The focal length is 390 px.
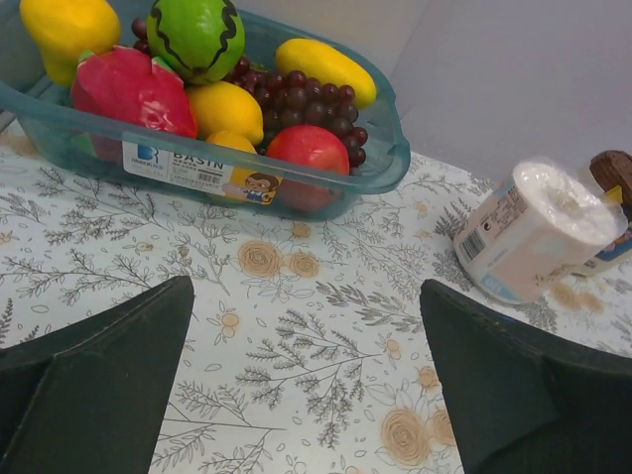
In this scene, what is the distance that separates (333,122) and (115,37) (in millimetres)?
213

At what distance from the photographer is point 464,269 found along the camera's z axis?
0.414 metres

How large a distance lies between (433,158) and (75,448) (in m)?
0.564

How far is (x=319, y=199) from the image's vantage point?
0.347 meters

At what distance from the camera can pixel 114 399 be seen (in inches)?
3.55

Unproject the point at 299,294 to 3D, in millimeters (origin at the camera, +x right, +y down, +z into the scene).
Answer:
(-14, 49, 333)

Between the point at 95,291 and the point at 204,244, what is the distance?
91 millimetres

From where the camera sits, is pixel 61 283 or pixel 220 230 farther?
pixel 220 230

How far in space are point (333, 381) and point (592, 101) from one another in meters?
0.479

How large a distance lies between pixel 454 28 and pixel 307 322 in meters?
0.369

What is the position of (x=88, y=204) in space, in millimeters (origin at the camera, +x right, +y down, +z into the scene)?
(-189, -27, 318)

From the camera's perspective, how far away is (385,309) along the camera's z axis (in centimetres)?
35.3

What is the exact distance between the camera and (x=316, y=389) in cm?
28.7

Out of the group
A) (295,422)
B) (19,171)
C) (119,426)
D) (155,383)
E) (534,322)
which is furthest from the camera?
(534,322)

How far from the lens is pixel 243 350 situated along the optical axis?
286 millimetres

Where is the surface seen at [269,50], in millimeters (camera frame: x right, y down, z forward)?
(-54, -215, 447)

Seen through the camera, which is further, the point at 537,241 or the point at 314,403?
the point at 537,241

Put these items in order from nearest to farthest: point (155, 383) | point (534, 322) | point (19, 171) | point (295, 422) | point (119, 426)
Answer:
point (119, 426), point (155, 383), point (295, 422), point (19, 171), point (534, 322)

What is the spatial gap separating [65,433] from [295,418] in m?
0.218

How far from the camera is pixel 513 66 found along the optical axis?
467 millimetres

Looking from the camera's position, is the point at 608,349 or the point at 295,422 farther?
the point at 608,349

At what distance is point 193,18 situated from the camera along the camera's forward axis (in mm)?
307

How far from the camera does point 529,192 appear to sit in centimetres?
34.9
